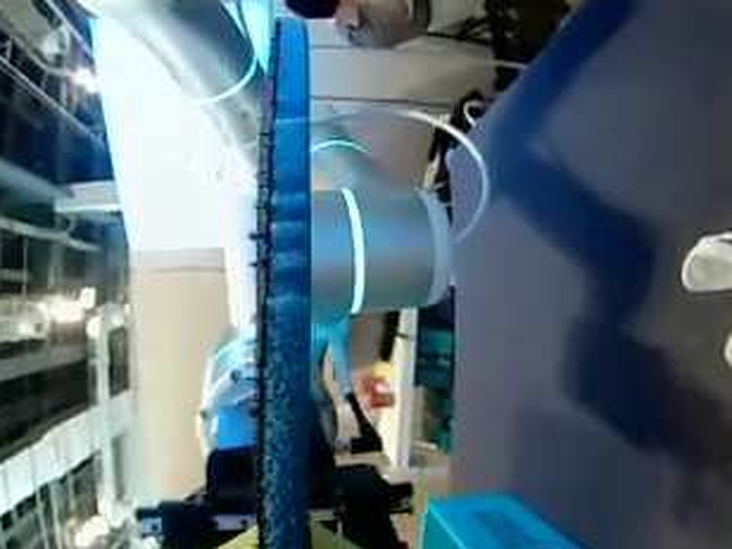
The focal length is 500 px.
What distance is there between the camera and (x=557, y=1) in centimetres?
183.3

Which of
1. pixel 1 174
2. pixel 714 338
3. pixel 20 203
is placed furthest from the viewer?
pixel 20 203

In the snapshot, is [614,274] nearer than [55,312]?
Yes

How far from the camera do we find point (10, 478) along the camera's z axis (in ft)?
14.669

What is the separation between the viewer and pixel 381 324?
196.0 centimetres

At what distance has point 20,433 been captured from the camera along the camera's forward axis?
503.5 centimetres

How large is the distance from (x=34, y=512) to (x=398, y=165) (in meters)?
6.244

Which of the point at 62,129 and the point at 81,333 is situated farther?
the point at 81,333

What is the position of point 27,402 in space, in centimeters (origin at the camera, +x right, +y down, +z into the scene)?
(-436.8, 158.9, 529.6)

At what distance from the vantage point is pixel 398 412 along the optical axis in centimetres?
182.5

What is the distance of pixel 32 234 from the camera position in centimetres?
563.7

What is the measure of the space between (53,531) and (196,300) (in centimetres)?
558.0

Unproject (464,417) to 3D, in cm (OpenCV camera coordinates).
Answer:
(20.3, 28.0, 97.0)

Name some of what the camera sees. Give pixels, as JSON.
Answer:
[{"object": "insole", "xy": [284, 326]}]

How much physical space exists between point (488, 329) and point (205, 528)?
734 millimetres

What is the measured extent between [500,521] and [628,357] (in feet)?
0.955

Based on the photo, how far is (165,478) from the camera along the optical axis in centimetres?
235.5

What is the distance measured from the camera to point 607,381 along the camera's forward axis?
1.665 ft
